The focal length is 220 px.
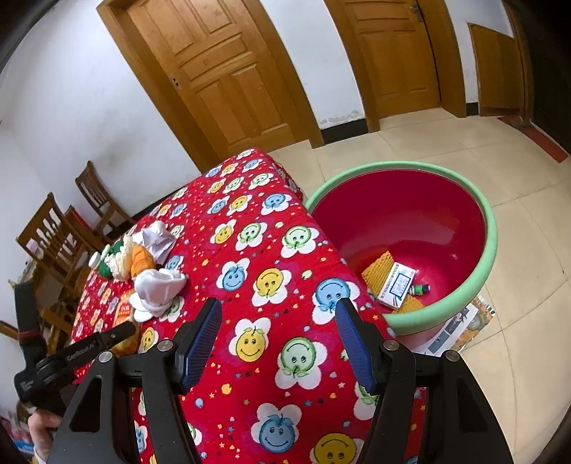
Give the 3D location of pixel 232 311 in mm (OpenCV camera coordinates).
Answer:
(-42, 59, 184)

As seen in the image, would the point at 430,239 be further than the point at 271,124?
No

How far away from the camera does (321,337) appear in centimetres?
13.8

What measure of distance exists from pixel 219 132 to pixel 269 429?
186.9 cm

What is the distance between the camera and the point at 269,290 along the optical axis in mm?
184

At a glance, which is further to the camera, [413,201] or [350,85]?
[350,85]

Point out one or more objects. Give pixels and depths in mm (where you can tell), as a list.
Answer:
- yellow foam net (378,271)
- medicine box (395,285): 373 mm
- red tub (446,172): 215 mm

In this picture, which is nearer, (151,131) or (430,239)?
(430,239)

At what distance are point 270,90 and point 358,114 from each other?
0.663 m

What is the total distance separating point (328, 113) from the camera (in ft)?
4.263

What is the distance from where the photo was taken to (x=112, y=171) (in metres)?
1.521

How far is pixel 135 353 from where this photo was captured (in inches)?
7.69

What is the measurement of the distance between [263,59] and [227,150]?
0.831m

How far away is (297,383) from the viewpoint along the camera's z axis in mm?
124

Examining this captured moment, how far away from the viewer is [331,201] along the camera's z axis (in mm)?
313

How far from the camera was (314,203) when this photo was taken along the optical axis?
0.296m

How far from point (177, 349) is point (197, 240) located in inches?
8.93

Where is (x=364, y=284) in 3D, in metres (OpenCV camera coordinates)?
(0.162, 0.078, 0.401)
